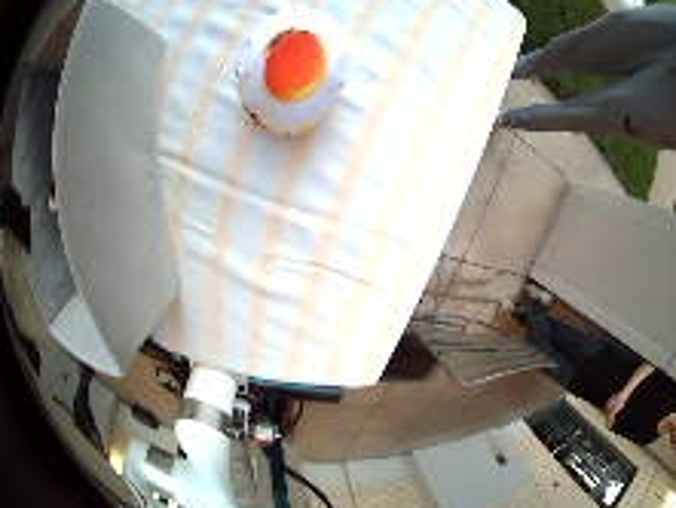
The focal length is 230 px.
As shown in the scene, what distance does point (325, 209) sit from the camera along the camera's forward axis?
278mm

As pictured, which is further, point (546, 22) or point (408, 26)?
point (546, 22)

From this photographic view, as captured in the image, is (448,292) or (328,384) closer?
(328,384)

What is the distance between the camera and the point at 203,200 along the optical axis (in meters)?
0.263

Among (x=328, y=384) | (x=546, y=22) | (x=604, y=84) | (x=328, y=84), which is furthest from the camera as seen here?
(x=604, y=84)

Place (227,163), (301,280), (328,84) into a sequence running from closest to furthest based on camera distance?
(328,84)
(227,163)
(301,280)

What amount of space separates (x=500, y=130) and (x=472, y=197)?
15.98 inches

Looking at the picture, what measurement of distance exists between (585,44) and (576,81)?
3.777ft

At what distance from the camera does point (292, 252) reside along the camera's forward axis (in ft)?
0.979

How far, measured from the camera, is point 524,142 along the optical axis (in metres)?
0.901

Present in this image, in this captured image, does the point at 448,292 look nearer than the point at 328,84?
No

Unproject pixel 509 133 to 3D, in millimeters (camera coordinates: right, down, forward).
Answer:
(891, -623, 881)

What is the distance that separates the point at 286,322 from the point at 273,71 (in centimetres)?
30.8

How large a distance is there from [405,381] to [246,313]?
819 millimetres

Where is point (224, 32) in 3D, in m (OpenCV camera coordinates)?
(-0.151, -0.228, 0.179)

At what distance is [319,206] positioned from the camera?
0.276 m

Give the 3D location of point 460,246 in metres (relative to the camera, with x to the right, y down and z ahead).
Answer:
(0.663, -0.020, 1.160)

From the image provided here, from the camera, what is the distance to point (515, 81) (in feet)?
2.448

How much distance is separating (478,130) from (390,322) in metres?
0.319

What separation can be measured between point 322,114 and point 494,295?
162.8cm

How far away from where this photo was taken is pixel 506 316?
4.717ft

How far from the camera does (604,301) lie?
751 mm

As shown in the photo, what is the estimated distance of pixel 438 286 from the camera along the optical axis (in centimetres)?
125.4
